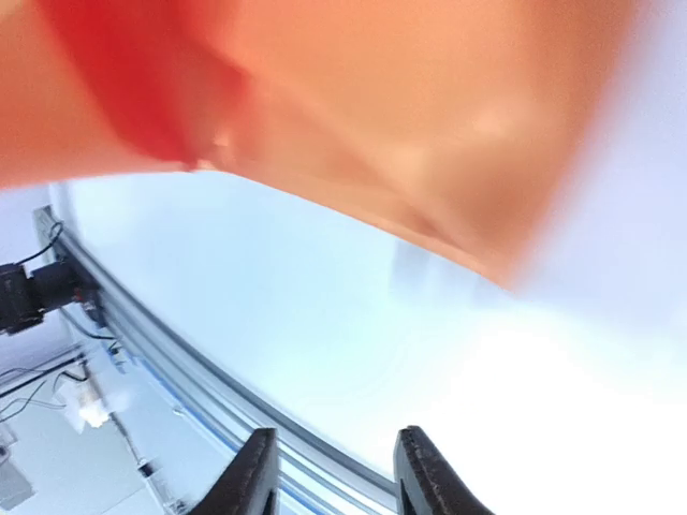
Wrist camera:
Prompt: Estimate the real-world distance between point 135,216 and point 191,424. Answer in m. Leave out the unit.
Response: 0.201

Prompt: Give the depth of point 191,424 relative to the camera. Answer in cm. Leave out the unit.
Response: 31.5

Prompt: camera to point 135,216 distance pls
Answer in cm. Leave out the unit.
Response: 27.5

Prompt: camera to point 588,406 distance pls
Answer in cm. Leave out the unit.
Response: 10.8

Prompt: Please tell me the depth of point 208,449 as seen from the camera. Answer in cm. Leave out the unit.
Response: 32.3

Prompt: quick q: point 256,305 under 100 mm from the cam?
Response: no

